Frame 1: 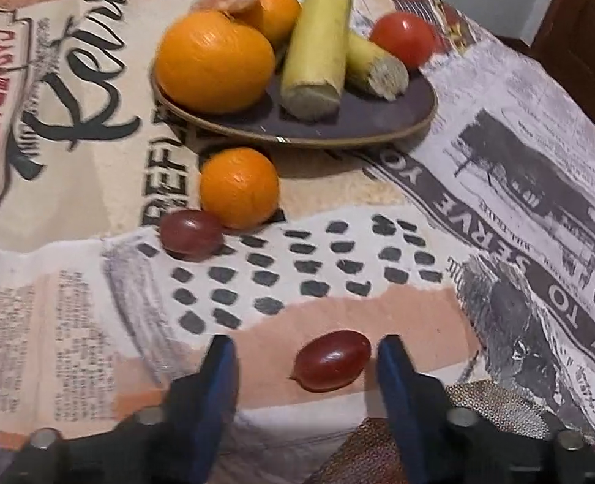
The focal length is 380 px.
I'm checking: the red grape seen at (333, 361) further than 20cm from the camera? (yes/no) no
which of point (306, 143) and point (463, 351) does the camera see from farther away point (306, 143)
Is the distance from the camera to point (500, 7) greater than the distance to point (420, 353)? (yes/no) yes
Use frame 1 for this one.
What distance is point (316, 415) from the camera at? roughly 12.3cm
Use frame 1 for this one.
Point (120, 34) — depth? roughly 28.0cm
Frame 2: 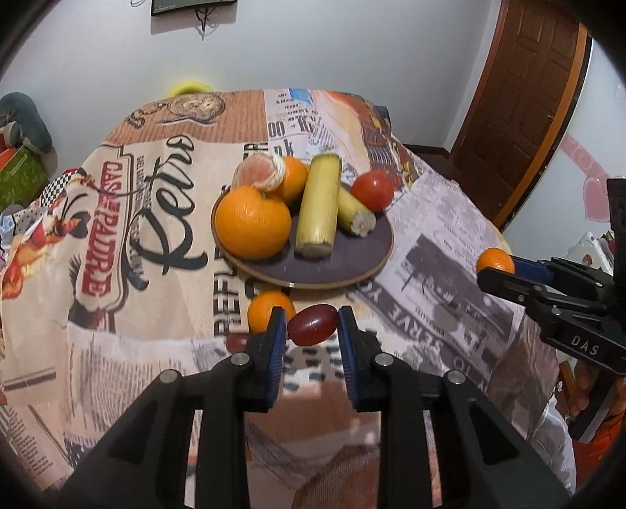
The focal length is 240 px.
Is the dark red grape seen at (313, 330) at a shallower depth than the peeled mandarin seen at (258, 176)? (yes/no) yes
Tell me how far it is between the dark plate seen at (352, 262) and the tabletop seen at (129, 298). roughly 21.7cm
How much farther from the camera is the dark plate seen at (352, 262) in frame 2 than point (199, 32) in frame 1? 6.0cm
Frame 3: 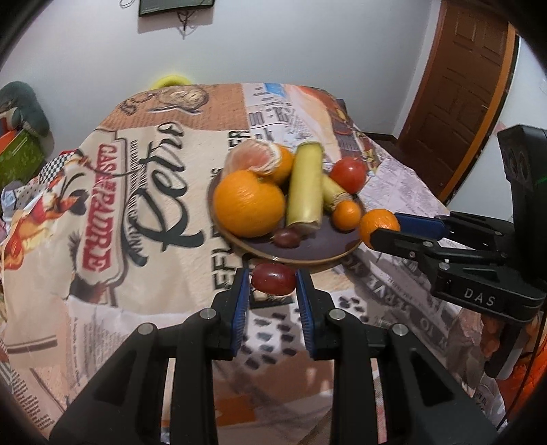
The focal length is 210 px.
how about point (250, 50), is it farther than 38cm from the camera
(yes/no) yes
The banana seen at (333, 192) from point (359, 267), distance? roughly 9.2cm
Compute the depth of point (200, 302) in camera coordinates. roughly 16.3cm
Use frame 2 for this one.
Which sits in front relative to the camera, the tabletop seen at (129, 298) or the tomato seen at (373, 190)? the tabletop
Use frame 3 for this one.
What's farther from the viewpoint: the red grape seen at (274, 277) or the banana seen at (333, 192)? the banana
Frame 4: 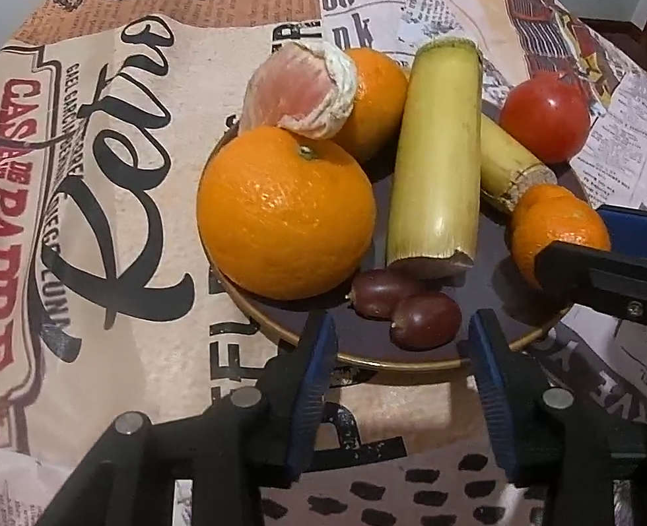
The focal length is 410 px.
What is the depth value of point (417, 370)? roughly 13.1cm
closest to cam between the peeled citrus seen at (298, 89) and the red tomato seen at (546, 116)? the peeled citrus
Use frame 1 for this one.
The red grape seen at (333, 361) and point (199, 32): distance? roughly 16.7cm
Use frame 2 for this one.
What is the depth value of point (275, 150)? roughly 37.2cm
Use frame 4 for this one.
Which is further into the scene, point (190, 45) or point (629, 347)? point (190, 45)
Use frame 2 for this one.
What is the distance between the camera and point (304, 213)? roughly 21.7cm
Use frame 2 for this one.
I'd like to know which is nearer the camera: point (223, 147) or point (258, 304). point (258, 304)
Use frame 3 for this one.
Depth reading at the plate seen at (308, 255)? roughly 19.4cm
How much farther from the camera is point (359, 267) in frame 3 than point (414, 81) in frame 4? 4.4cm
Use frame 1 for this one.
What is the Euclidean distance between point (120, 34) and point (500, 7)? roughly 205.6cm
